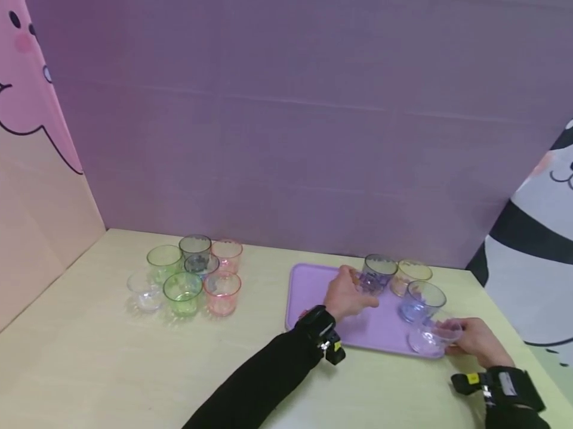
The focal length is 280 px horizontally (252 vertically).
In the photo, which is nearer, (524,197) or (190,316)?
(190,316)

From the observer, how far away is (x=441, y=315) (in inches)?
23.17

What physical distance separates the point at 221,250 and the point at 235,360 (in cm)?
24.9

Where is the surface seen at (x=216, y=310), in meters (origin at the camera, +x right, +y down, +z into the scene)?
(-0.141, 0.214, 0.565)

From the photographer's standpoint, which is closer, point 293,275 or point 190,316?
point 190,316

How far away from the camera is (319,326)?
17.85 inches

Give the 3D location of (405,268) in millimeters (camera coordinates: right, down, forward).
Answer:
(271, 137, 671)

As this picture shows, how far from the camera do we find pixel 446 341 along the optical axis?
525mm

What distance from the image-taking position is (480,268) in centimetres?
77.6

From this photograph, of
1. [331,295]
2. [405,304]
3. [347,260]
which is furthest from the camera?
[347,260]

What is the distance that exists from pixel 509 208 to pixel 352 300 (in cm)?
46.9

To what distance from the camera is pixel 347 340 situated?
1.833ft

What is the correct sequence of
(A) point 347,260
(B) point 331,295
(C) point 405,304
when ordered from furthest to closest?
1. (A) point 347,260
2. (C) point 405,304
3. (B) point 331,295

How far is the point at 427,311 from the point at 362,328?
0.131 metres

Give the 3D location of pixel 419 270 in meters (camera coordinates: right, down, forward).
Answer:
(0.304, 0.142, 0.674)

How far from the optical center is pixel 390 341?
575 mm

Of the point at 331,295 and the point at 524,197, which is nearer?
the point at 331,295

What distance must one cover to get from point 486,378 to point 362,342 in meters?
0.192

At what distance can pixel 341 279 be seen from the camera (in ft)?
1.837

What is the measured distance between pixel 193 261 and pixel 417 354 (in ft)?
1.610

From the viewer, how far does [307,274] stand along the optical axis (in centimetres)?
67.5

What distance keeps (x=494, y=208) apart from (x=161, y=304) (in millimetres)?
811

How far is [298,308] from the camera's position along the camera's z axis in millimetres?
595
